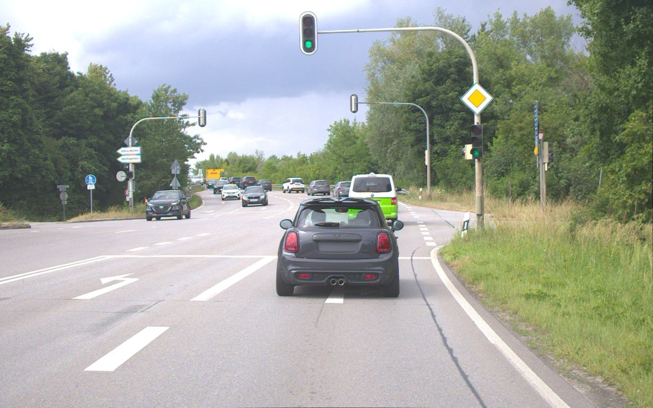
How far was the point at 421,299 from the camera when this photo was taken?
16.3m

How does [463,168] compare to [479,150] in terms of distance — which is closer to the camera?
[463,168]

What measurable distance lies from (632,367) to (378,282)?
245 inches

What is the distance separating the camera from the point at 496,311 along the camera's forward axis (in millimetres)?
14743

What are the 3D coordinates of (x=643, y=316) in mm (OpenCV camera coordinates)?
(3474, 1254, 12682)

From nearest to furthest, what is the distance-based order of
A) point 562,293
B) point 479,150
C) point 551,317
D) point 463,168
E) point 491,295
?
point 551,317, point 562,293, point 491,295, point 463,168, point 479,150

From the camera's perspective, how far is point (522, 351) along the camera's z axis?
1117 centimetres

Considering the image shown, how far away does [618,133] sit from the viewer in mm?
28675

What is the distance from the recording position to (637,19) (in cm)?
2621

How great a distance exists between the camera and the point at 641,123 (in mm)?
25189

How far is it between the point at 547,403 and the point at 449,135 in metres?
70.6

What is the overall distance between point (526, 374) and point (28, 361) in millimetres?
4297

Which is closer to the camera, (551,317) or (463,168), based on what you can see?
(551,317)

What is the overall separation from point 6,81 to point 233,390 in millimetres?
62869

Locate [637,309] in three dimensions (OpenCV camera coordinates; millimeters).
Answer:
(3616, 1260, 13442)

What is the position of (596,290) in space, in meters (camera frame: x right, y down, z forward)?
(3.64, 1.20, 15.58)

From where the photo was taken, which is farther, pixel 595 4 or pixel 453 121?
pixel 453 121

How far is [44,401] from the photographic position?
8278mm

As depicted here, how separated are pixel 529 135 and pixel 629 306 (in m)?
54.4

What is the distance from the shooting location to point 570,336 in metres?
11.6

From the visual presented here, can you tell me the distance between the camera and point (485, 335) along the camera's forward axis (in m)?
12.3

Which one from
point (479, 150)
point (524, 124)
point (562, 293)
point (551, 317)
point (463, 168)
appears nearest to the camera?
point (551, 317)

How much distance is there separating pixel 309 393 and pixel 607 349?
3387mm
